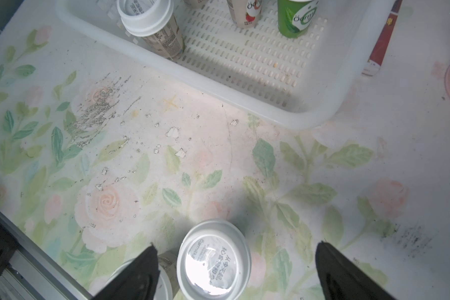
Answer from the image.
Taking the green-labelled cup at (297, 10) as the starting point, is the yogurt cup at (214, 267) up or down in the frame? Down
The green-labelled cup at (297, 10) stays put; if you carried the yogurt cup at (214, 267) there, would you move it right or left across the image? Right
